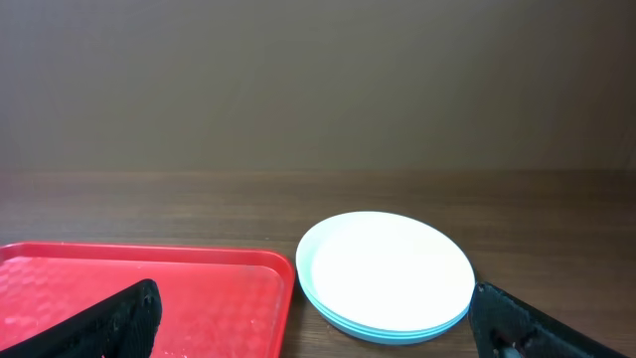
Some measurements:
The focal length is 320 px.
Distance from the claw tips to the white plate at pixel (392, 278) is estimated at 28.2 cm.
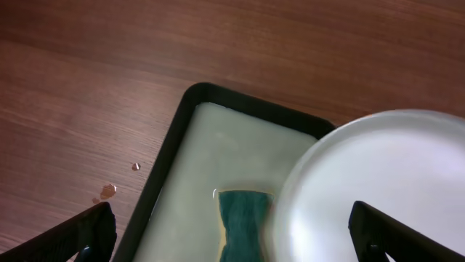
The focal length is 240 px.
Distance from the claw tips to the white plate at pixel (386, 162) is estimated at 15.8 cm.
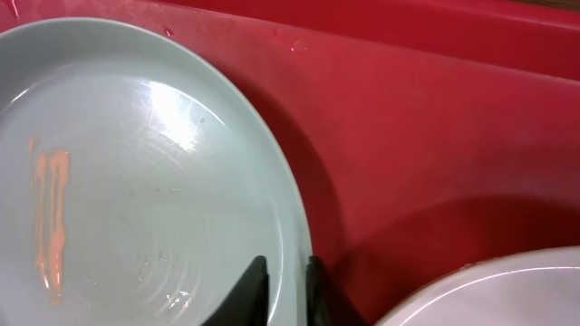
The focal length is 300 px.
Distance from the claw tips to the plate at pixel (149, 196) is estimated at 7.2 cm.
